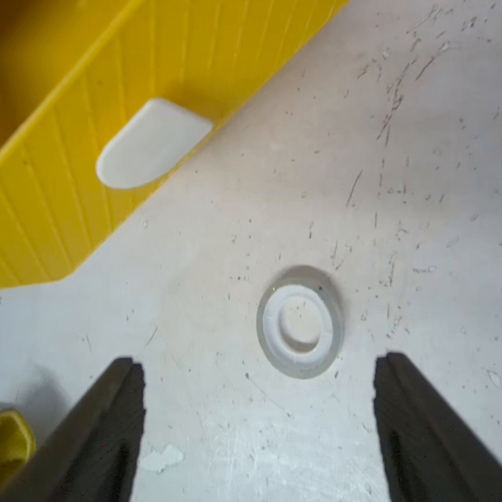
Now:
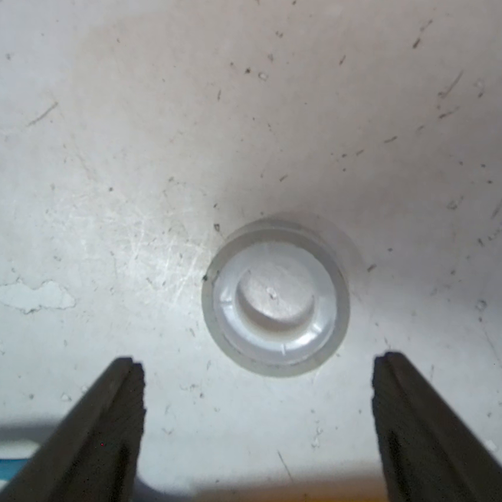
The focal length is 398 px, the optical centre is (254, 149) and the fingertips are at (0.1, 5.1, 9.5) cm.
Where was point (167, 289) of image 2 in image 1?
[231, 429]
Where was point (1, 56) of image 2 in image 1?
[129, 312]
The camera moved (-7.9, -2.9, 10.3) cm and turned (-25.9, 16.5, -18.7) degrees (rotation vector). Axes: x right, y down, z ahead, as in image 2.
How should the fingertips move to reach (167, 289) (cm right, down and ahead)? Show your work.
Same point in image 1: (231, 429)
Lens distortion: small, but non-square pixels can throw off triangulation
Depth ~ 13.9 cm
Right of the camera ~ -3.0 cm
Down from the camera ~ 4.6 cm
Offset = (right, down, depth) - fingertips = (-3.0, 4.6, 13.9) - (0.1, 5.1, 9.5) = (-3.1, -0.5, 4.4) cm
If I closed now, would that point be between the fingertips? no
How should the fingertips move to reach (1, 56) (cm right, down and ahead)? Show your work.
Same point in image 1: (129, 312)
Lens distortion: small, but non-square pixels can throw off triangulation
Depth ~ 13.6 cm
Right of the camera ~ -8.7 cm
Down from the camera ~ -3.0 cm
Offset = (right, down, depth) - fingertips = (-8.7, -3.0, 13.6) - (0.1, 5.1, 9.5) = (-8.8, -8.1, 4.1) cm
If I closed now, would that point be between the fingertips? no
